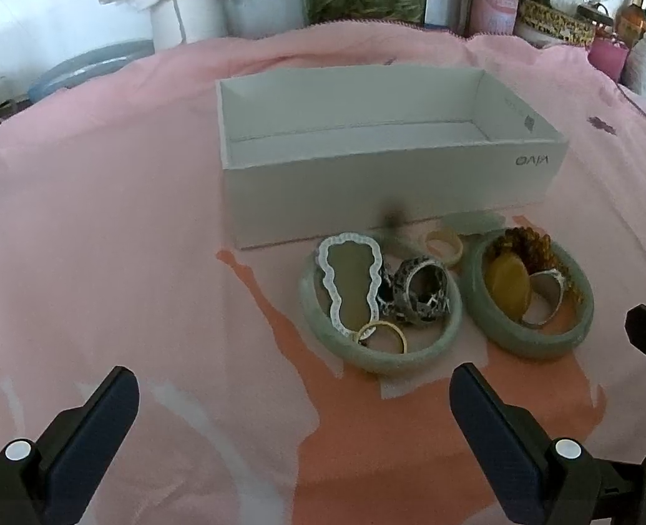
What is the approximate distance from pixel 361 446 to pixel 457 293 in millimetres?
73

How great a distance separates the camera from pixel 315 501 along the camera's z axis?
0.110 metres

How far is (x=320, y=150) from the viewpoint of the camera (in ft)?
0.745

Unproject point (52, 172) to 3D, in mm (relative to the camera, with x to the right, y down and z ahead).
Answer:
(-192, -64, 218)

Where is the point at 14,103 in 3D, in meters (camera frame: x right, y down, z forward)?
(-0.344, -0.181, 0.301)

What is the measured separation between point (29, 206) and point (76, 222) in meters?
0.051

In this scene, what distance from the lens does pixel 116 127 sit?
25.1cm

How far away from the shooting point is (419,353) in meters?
0.135

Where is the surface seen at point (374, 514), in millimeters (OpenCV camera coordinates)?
(18, 84, 108)

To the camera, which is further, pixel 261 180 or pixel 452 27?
pixel 452 27

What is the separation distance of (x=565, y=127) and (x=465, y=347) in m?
0.248

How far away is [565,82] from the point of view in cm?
32.8

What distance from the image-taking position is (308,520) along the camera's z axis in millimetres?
106

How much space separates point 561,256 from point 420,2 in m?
0.274

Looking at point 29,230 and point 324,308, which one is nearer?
point 324,308

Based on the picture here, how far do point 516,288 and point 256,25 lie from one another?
37.6 cm

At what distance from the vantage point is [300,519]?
0.347ft

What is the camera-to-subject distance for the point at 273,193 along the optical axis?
0.156 metres

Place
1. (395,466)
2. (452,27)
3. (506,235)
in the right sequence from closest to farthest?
(395,466) < (506,235) < (452,27)

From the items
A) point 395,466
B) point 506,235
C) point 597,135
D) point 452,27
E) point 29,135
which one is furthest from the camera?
point 452,27

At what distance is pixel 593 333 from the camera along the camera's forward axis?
5.94 inches

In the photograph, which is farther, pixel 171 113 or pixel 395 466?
pixel 171 113

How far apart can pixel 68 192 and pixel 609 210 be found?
0.359 m
